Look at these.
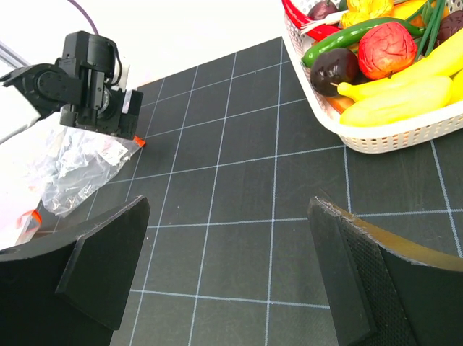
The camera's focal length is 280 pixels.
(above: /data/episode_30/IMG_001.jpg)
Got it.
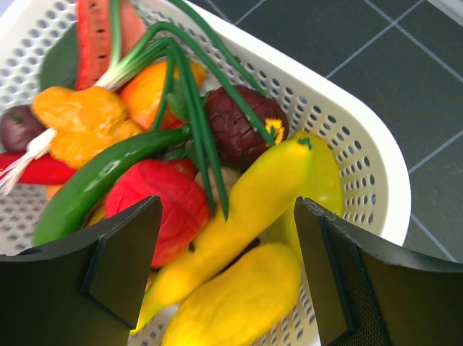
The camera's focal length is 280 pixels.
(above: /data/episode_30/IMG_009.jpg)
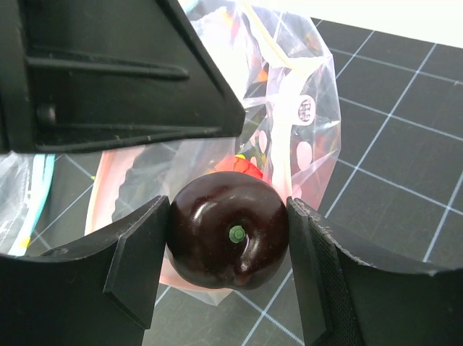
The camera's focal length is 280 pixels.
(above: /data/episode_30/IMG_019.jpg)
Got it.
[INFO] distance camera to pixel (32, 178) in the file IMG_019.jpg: 17.1 inches
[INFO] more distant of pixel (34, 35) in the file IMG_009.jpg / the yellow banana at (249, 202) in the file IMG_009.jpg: pixel (34, 35) in the file IMG_009.jpg
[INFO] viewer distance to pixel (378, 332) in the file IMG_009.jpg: 2.8 inches
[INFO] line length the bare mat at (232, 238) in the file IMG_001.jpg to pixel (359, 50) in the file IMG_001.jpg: 12.2 inches
